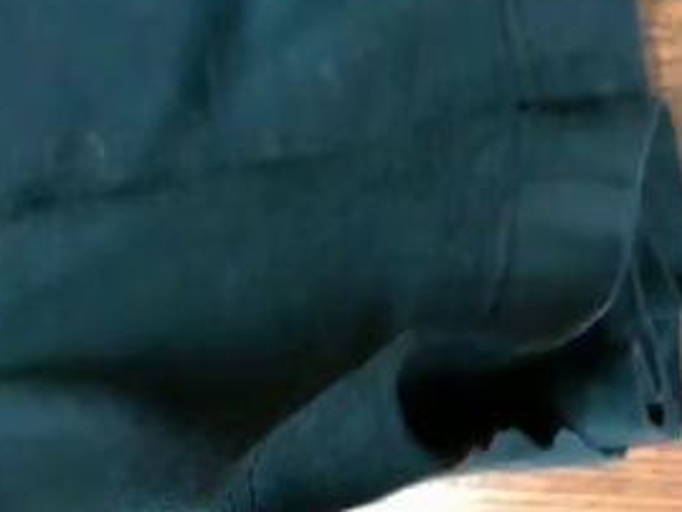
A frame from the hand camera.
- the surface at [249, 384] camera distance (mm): 205
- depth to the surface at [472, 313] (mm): 174
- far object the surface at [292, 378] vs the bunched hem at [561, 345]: surface at [292, 378]
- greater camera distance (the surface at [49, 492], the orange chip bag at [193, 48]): not found
